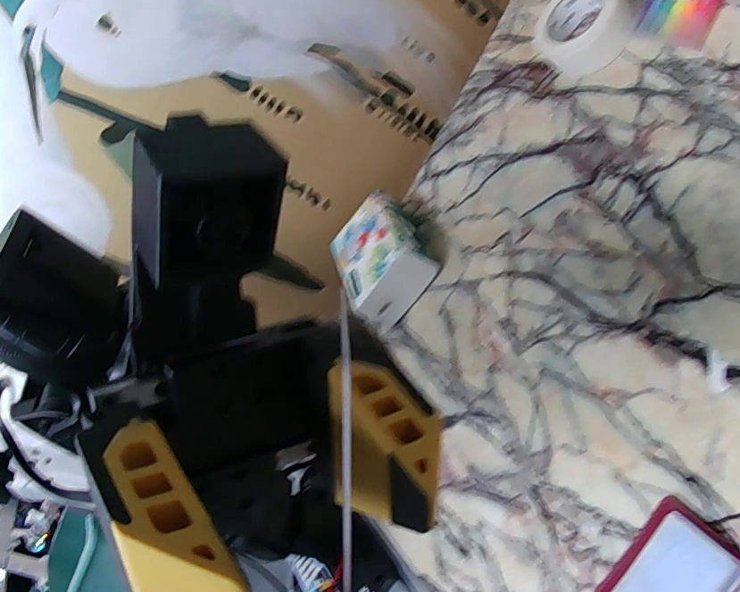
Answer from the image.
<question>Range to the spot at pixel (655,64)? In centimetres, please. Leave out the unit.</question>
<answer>47.4</answer>
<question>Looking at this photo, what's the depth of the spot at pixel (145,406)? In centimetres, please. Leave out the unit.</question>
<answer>19.8</answer>
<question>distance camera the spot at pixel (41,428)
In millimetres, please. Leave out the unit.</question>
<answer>286</answer>
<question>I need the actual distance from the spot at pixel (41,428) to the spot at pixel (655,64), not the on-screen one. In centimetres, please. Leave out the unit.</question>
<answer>56.0</answer>
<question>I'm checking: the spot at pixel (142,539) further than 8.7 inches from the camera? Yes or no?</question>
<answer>No.</answer>
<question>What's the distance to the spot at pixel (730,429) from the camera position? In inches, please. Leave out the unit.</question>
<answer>12.3</answer>
